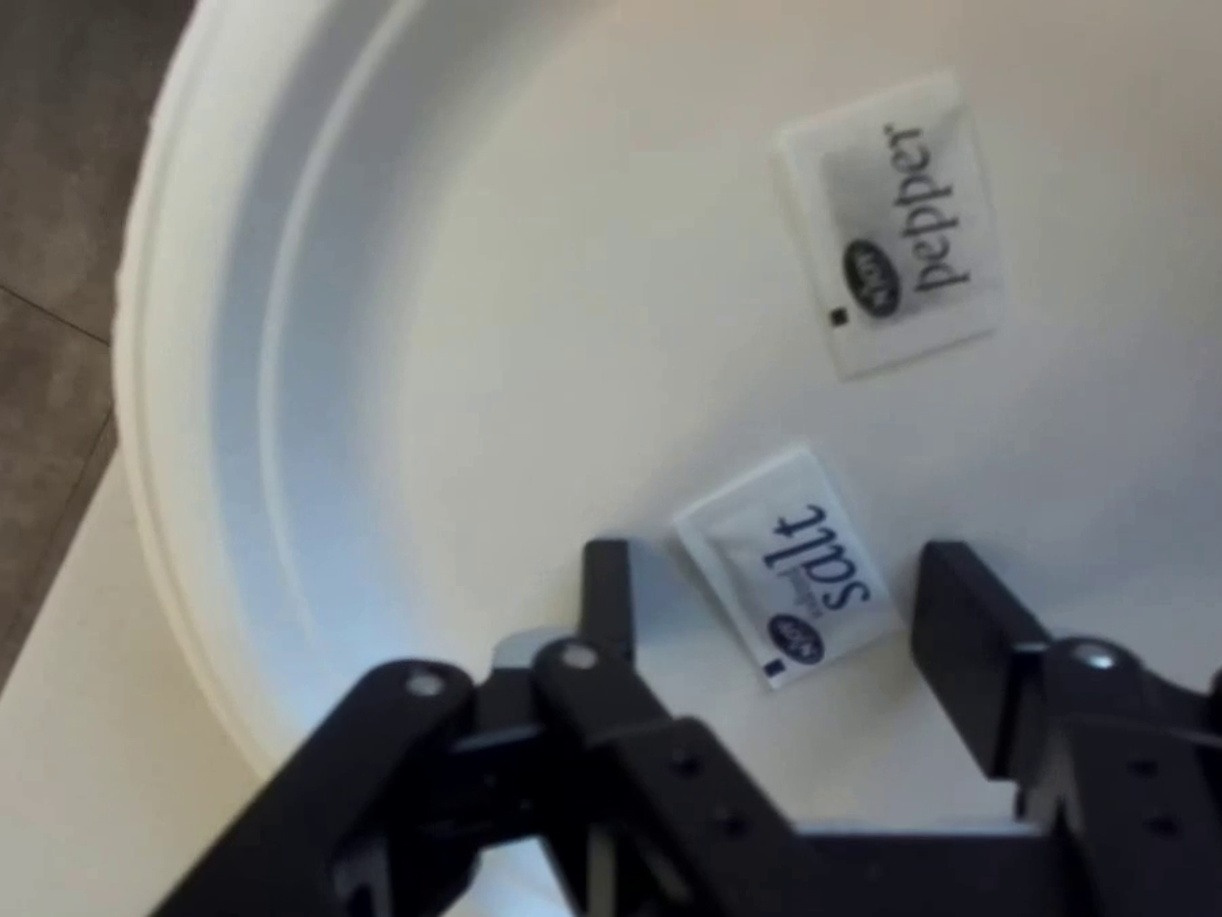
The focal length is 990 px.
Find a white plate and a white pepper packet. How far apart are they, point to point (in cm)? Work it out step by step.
White plate: pixel (474, 343), depth ≈ 15.0 cm
White pepper packet: pixel (878, 160), depth ≈ 14.1 cm
Offset across the image ≈ 6.3 cm
Depth offset = 15.0 - 14.1 = 0.9 cm
Straight-line distance = sqrt(offset across the image^2 + depth offset^2) = sqrt(6.3^2 + 0.9^2) = 6.4 cm
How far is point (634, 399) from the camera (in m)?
0.152
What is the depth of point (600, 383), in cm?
15.1
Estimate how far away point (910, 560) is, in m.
0.163
